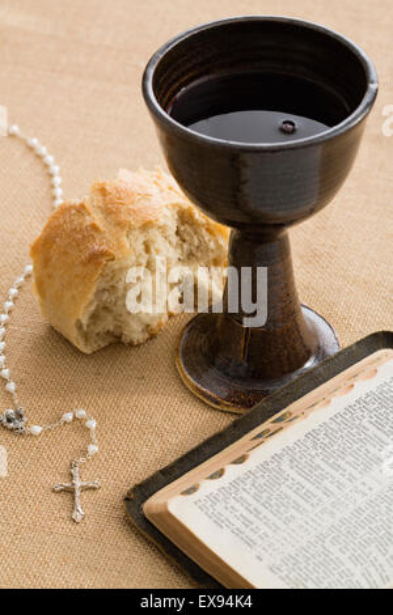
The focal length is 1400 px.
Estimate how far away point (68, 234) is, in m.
0.67
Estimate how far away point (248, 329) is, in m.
0.67
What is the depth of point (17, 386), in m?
0.69
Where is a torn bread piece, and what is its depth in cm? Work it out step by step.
Location: (121, 258)
Opposite edges: (45, 316), (191, 206)
Span in pixels = √((191 - 45)² + (316 - 206)²) = 183 px
Real span ≈ 8.9 cm
Depth = focal length × real span / span in pixels = 1400 × 8.9 / 183 = 68.1 cm
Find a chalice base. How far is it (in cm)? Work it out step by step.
Location: (245, 384)
Opposite edges: (180, 373), (338, 348)
Span in pixels = √((338 - 180)² + (373 - 348)²) = 160 px
Real span ≈ 7.8 cm
Depth = focal length × real span / span in pixels = 1400 × 7.8 / 160 = 68.2 cm
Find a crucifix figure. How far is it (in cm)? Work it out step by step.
Location: (76, 491)
Opposite edges: (75, 465), (79, 522)
Span in pixels = √((79 - 75)² + (522 - 465)²) = 57 px
Real span ≈ 2.6 cm
Depth = focal length × real span / span in pixels = 1400 × 2.6 / 57 = 63.9 cm
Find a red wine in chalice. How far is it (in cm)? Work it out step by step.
Location: (257, 107)
Opposite edges: (170, 106), (346, 109)
Span in pixels = √((346 - 170)² + (109 - 106)²) = 176 px
Real span ≈ 7.9 cm
Depth = focal length × real span / span in pixels = 1400 × 7.9 / 176 = 62.8 cm
